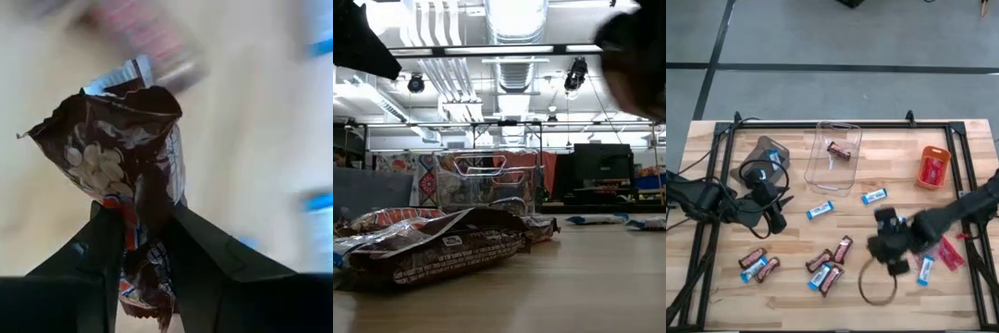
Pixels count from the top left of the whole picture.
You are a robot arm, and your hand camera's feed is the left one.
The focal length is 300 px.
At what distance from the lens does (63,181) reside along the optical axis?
0.664ft

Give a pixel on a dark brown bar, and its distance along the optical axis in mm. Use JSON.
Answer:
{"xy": [123, 158], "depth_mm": 85}

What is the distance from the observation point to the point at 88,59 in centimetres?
20.7

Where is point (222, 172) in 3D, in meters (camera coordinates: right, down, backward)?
(0.042, 0.005, -0.242)

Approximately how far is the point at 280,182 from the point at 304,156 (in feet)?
0.101

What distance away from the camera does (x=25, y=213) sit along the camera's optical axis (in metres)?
0.194

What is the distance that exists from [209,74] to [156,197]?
171 mm

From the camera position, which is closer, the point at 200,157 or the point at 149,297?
the point at 149,297

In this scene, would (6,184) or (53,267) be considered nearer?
(53,267)

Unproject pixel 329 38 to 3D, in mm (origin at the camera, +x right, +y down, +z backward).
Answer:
(133, -107, -273)

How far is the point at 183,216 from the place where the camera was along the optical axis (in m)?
0.092

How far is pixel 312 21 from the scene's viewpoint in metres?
0.267

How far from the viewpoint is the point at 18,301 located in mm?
33

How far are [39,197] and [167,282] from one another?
13.1 centimetres

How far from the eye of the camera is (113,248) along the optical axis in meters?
0.072

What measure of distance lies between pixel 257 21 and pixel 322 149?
0.117 metres

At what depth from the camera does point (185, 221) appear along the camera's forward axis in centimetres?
8.8

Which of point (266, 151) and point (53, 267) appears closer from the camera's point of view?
point (53, 267)
